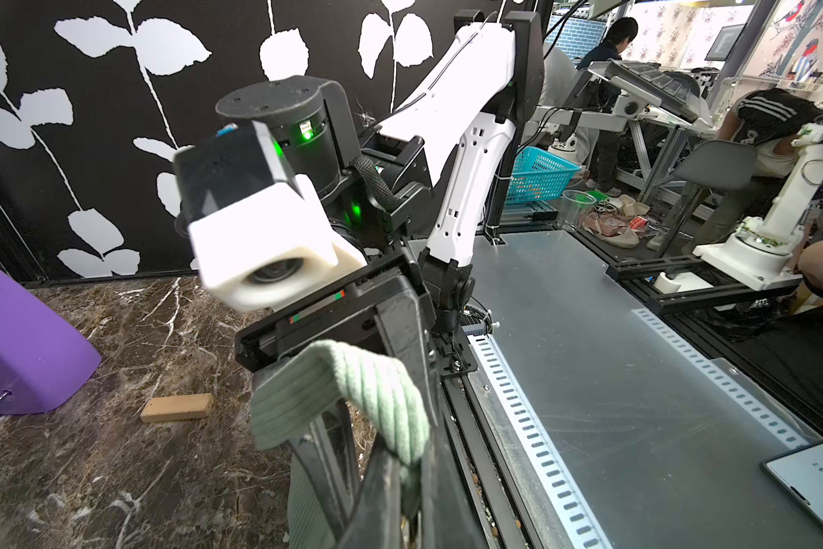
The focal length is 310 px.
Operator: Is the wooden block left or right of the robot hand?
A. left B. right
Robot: A
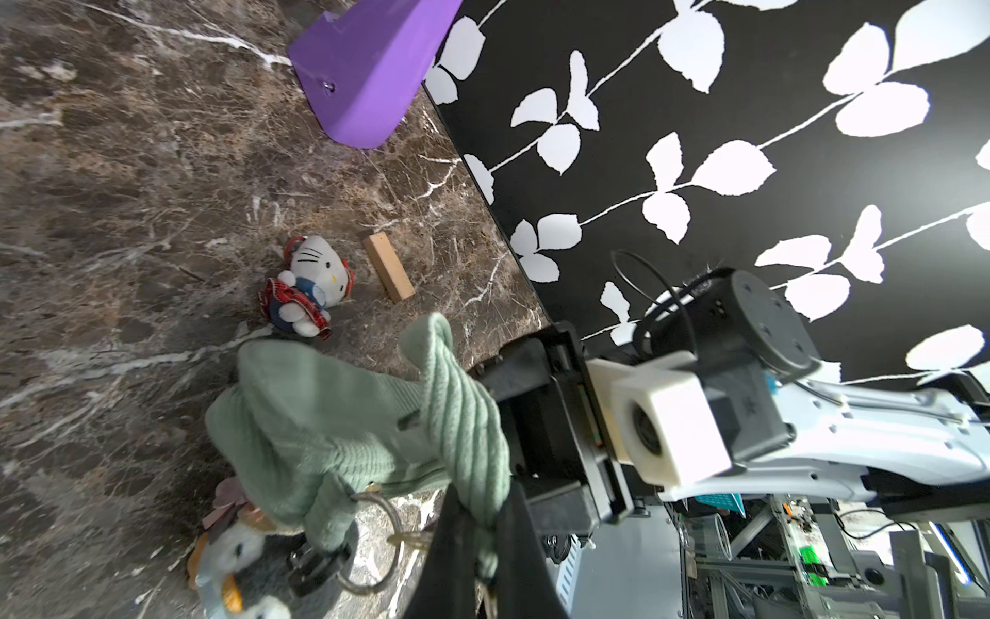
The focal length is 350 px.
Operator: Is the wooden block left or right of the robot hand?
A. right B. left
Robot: B
